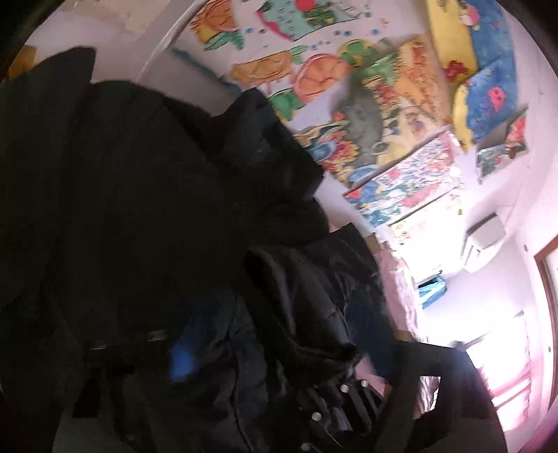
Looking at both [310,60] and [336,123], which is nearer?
[310,60]

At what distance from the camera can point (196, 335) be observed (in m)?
0.188

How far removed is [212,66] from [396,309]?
71.6cm

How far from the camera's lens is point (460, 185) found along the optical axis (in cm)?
58.5

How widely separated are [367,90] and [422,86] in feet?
0.442

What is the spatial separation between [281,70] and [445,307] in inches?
86.10

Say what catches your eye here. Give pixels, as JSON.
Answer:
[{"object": "wall air conditioner", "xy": [485, 240]}, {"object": "bright window", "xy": [502, 369]}]

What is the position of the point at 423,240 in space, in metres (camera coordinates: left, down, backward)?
(-0.734, 0.032, -0.913)

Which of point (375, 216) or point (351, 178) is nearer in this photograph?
point (351, 178)

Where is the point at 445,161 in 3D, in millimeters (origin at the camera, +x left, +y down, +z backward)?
(-498, -220, -469)

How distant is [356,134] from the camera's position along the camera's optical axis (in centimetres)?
37.5

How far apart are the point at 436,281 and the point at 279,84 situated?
186.5cm

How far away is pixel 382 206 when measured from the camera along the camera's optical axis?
61.2 centimetres

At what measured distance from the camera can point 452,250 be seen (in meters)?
1.015

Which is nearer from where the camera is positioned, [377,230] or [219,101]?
[219,101]

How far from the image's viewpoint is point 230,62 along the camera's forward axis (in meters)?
0.220

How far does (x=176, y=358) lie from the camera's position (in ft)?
0.541

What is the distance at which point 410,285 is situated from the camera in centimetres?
64.3
